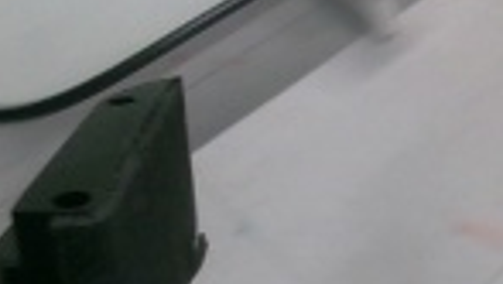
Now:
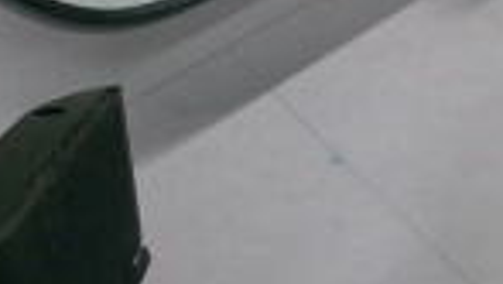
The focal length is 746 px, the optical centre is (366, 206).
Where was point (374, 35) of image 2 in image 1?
[282, 101]
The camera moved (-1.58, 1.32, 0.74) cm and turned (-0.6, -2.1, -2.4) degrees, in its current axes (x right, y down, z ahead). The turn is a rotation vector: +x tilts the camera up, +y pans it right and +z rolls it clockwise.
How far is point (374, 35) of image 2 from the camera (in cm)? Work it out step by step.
Match in image 1: (282, 101)
Lens distortion: small
Corrected for the turn = (282, 101) rotated by (0.6, 2.1, 2.4) degrees = (314, 91)
Disparity in x = 314 - 374 = -60 px
Pixels from centre = 314 - 366 = -52 px
Depth = (focal length × move right - pixels from centre × move ahead) / disparity = (746 × (-1.58) - (-52) × 0.74) / (-60) = (-1178.68 - (-38.48)) / (-60) = -1140.2 / (-60) = 19.0 cm
